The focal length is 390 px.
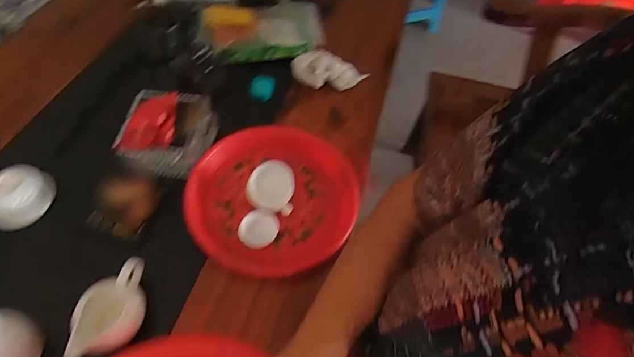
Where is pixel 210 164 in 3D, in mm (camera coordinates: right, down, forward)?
(-168, -22, 601)

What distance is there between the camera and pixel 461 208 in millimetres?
283

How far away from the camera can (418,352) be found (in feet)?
0.976

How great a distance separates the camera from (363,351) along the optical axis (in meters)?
0.378

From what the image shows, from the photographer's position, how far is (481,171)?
260 millimetres

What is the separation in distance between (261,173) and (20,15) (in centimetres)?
103.5

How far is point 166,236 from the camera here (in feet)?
2.088

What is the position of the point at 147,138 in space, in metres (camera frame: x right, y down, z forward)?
(-0.256, -0.061, 0.576)

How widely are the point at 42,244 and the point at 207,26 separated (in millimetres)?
510

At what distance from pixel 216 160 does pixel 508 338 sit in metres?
0.485

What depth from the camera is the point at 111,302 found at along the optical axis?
473 millimetres

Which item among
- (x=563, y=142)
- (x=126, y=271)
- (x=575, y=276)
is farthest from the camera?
(x=126, y=271)

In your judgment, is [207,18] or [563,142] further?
[207,18]

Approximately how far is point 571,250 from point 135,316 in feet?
1.525

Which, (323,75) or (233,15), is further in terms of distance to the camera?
(233,15)

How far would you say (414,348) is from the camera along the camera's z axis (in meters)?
0.302

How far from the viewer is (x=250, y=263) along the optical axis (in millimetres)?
520

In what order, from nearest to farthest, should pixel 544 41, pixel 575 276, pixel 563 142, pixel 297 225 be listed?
pixel 575 276 → pixel 563 142 → pixel 297 225 → pixel 544 41

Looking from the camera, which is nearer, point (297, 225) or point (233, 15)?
point (297, 225)

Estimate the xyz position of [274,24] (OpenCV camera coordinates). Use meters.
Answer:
(-0.093, -0.339, 0.840)

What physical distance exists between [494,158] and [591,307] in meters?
0.103

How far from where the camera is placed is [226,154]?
24.03 inches

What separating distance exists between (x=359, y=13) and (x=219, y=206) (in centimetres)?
76.7
